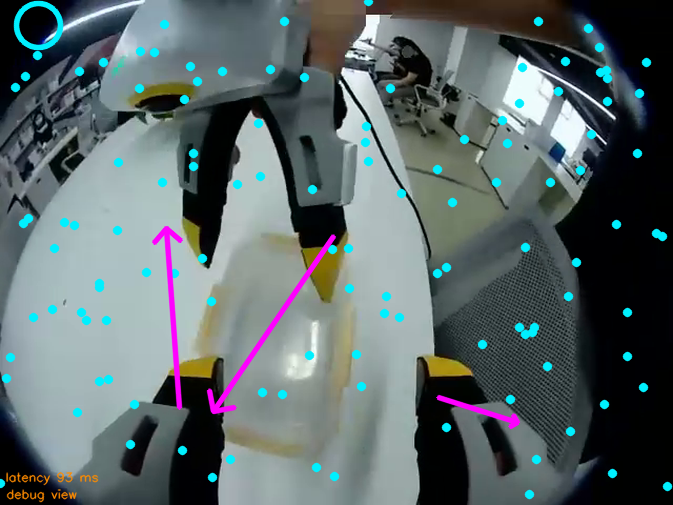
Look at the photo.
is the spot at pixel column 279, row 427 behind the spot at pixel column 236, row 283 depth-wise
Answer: No
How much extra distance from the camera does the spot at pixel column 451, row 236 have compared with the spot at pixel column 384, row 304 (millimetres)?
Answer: 1322
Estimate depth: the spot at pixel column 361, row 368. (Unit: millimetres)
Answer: 210
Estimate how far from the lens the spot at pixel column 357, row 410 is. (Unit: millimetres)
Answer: 184
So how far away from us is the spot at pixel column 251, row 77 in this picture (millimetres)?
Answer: 59
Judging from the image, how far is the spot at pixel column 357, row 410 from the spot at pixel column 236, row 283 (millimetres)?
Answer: 196
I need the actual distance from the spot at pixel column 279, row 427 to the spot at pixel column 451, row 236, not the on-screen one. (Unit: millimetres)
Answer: 1772
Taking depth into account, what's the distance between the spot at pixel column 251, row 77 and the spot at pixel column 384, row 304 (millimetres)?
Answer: 251
